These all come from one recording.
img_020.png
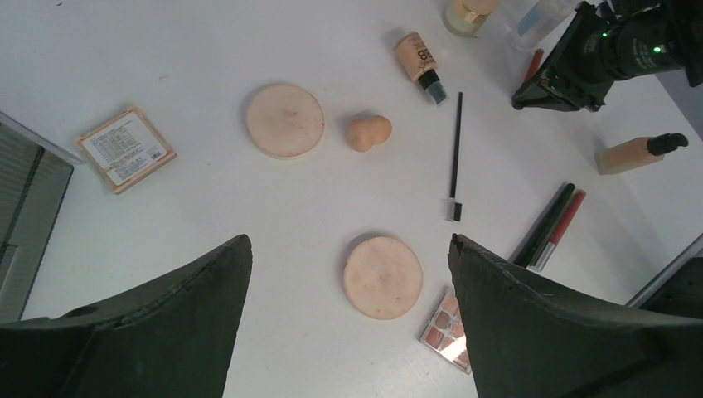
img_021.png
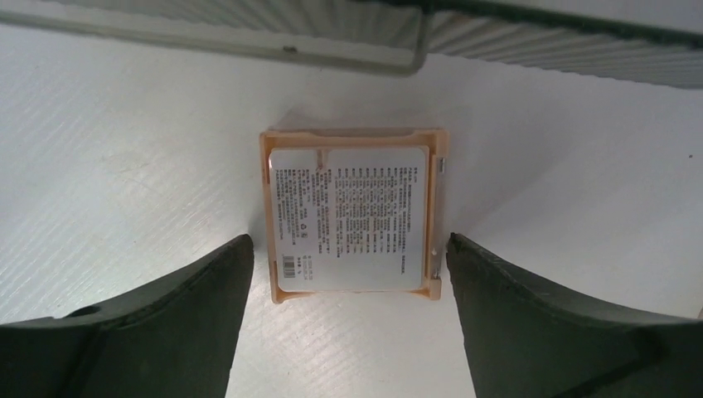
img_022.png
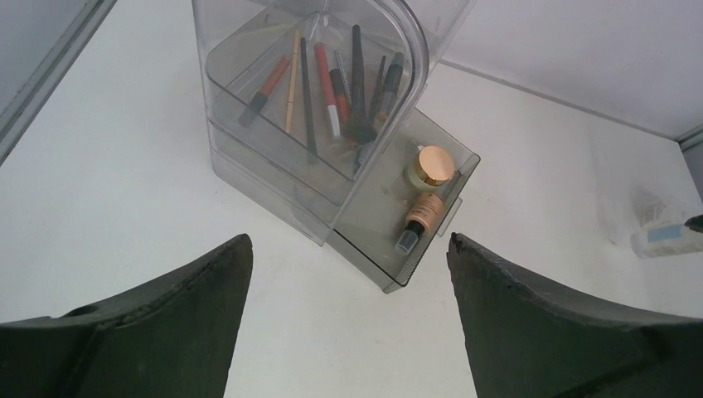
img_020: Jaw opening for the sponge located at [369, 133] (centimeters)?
around 4 centimeters

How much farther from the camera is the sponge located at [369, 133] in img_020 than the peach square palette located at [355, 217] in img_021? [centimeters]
26 centimeters

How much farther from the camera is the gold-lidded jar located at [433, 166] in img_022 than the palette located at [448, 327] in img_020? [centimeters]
9 centimeters

